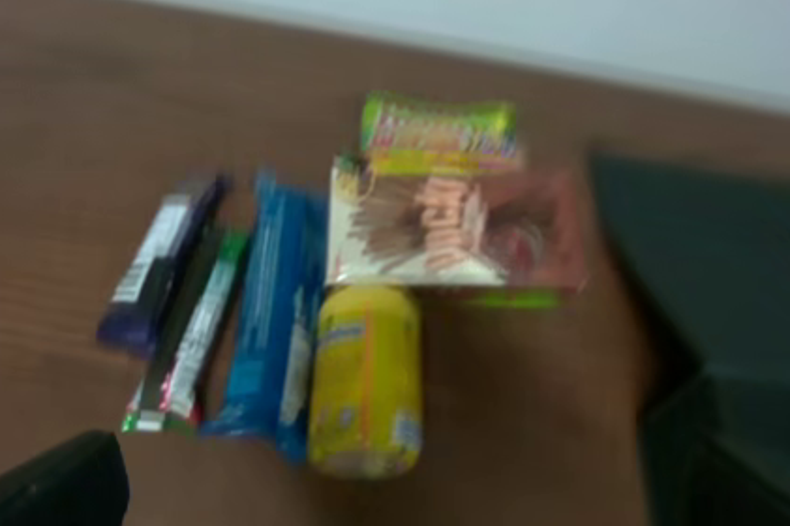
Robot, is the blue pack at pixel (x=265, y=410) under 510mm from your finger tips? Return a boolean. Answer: True
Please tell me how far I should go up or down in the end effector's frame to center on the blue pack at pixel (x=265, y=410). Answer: 131mm down
